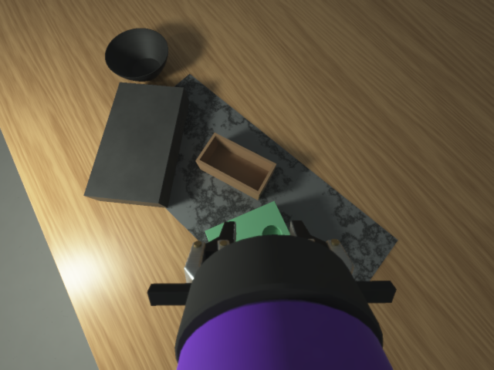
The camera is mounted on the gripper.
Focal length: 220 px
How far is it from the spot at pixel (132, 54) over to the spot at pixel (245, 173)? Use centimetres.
36
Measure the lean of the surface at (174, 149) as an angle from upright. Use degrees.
2
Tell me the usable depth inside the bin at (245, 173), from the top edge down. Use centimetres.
4
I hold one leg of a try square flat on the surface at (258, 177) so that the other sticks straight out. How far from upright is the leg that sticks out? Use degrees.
0
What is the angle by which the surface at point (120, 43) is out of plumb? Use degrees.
29
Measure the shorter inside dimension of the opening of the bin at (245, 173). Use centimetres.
5
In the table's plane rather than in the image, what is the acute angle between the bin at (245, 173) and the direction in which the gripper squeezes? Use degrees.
30
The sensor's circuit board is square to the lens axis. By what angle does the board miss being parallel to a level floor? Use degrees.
16
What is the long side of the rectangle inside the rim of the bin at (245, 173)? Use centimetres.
11
